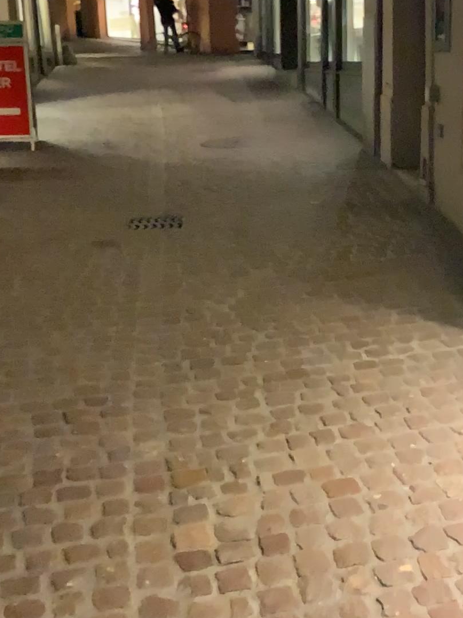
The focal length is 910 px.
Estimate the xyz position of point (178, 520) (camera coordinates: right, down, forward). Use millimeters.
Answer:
(-147, 595, 2555)

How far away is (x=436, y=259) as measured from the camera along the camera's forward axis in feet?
15.6

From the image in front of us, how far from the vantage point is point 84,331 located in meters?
4.04

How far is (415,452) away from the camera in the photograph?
2.81 m

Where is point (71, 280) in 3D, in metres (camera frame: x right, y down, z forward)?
(-0.83, -0.15, 4.76)

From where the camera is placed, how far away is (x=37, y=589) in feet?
7.42

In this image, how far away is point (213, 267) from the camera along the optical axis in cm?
488

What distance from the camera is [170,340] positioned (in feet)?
12.8

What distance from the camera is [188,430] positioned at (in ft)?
10.1

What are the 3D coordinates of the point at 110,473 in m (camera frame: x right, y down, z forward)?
(-0.37, 0.51, 2.82)

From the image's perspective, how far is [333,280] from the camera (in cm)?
453

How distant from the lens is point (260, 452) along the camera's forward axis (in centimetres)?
291

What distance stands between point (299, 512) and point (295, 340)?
133cm
